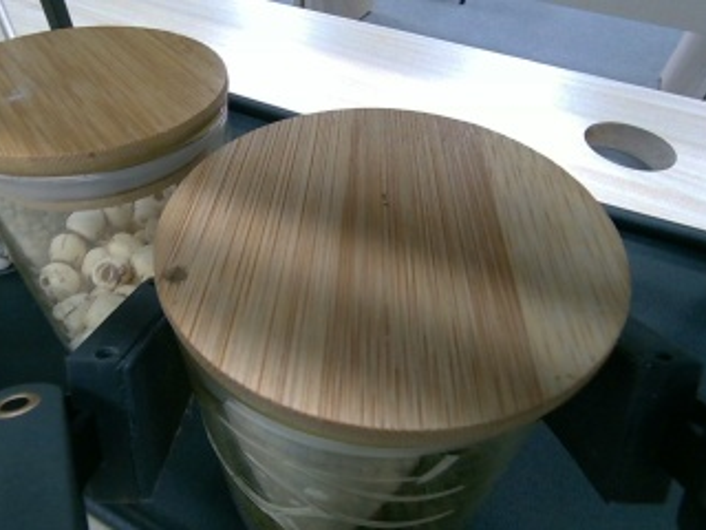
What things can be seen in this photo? Two clear jars with wooden lids, black gripper parts, a dark tray-like surface, and a light wooden surface with a round hole.
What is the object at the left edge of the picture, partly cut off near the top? It is a clear jar with a round wooden lid and pale, round pieces inside.
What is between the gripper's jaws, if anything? A clear jar with a wooden top is between the black gripper jaws.
Could you check which is nearer to the camera, pixel x=643, y=76 or the round wooden lid seen at x=389, y=266? The round wooden lid seen at x=389, y=266 sits closer.
At what distance from the camera does pixel x=188, y=467 appear? Approximately 13.0cm.
Is pixel x=704, y=168 more than 70cm from where the picture was taken? Yes or no? no
What distance is pixel x=325, y=65 from the camera at? Estimated at 33.9cm.
